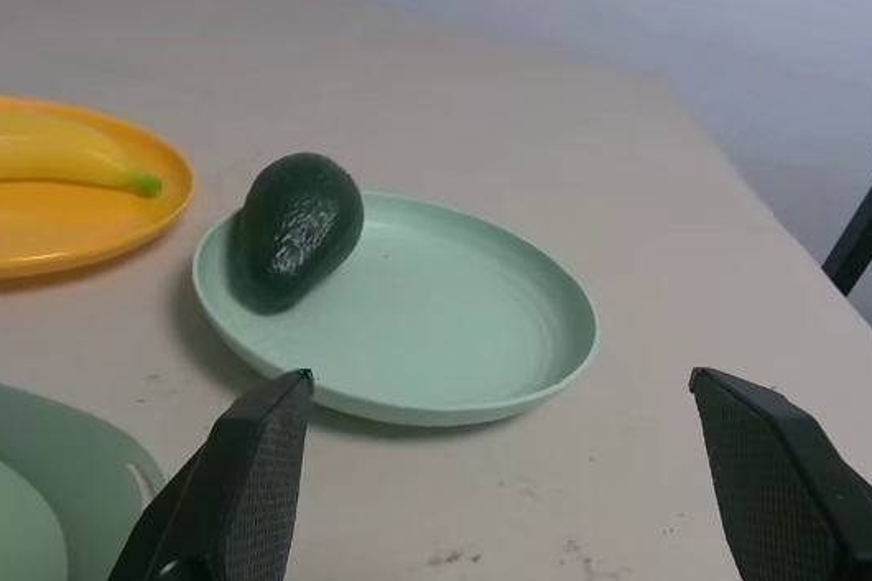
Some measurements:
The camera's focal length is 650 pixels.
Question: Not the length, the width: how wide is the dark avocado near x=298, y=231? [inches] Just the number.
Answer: 2.0

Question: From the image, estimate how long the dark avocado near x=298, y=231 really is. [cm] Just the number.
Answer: 7.5

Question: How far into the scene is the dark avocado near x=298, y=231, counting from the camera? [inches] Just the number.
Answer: 11.0

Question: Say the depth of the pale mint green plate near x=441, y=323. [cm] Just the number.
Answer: 31.7

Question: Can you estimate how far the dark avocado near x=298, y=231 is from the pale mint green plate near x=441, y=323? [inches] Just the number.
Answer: 3.2

